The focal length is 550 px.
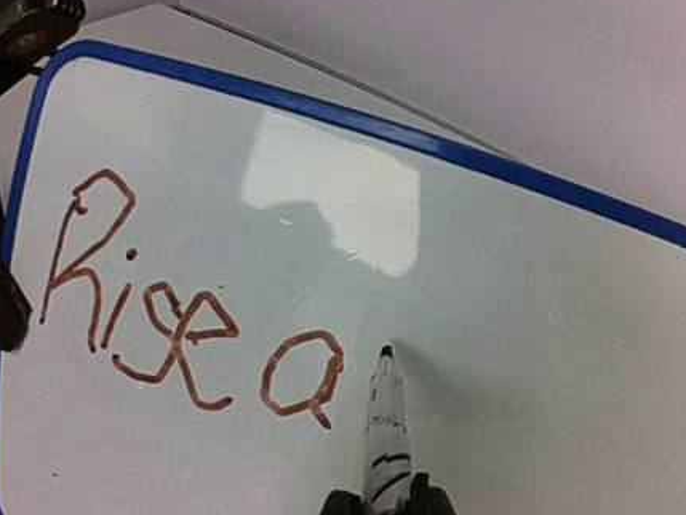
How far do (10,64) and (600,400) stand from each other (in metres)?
0.226

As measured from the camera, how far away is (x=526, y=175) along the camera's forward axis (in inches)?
5.44

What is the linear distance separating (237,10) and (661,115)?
0.578 metres

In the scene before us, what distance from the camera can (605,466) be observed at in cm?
14.5

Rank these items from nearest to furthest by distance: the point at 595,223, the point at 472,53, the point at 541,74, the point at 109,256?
the point at 595,223 < the point at 109,256 < the point at 541,74 < the point at 472,53

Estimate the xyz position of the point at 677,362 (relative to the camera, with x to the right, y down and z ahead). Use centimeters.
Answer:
(9.5, 3.1, 13.7)

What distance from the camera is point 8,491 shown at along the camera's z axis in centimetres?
19.3

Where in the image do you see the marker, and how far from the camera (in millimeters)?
(386, 447), 104 millimeters

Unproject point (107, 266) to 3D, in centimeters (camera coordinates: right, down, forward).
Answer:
(-7.5, 0.3, 16.6)

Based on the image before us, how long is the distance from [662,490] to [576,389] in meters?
0.049

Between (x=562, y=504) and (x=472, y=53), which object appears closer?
(x=562, y=504)

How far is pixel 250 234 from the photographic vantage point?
15.5cm

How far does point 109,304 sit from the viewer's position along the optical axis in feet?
0.552

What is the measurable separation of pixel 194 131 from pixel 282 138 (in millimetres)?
27

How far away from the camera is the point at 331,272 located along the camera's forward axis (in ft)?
0.500

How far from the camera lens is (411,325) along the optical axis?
0.493 feet

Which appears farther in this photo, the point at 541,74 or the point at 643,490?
the point at 541,74

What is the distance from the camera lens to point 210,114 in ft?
0.500
